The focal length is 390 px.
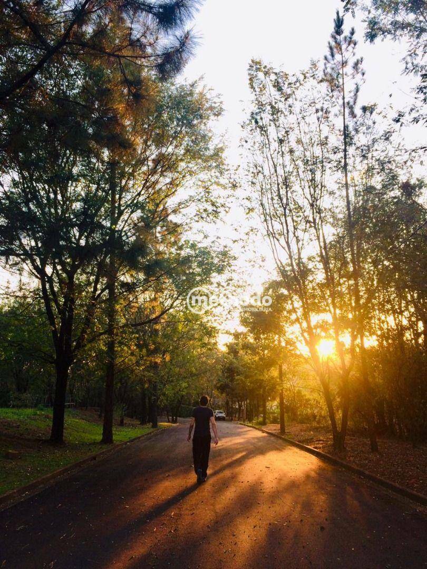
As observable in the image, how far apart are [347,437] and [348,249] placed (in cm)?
1003

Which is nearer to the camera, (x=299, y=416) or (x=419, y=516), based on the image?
(x=419, y=516)

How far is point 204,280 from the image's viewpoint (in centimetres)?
1523

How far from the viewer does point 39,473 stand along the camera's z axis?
9023 mm

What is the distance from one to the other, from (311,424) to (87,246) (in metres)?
26.1

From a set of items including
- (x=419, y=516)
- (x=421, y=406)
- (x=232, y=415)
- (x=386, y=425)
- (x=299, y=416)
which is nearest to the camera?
(x=419, y=516)

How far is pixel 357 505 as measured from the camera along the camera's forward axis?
22.0ft

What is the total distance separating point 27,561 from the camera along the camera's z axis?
411 centimetres

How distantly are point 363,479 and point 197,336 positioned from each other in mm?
16274

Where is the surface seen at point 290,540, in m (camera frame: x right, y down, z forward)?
(0.94, 3.14, 4.80)

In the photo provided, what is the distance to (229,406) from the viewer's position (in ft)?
255

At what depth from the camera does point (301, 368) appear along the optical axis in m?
28.1

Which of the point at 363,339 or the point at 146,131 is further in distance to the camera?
the point at 363,339

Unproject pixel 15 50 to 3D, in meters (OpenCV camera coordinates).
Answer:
(-3.27, -3.86, 6.44)

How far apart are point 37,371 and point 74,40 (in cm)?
1297

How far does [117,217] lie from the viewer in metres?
11.2

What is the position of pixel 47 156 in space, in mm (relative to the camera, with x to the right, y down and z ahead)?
(-3150, -2431, 7406)

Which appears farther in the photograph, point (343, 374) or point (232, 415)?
point (232, 415)

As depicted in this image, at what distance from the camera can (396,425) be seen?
17.6m

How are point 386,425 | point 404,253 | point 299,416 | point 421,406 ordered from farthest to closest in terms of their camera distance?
1. point 299,416
2. point 386,425
3. point 421,406
4. point 404,253

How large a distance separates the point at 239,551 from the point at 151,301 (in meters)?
9.31

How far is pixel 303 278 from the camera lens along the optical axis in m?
15.0

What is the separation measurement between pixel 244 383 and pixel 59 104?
43010 mm
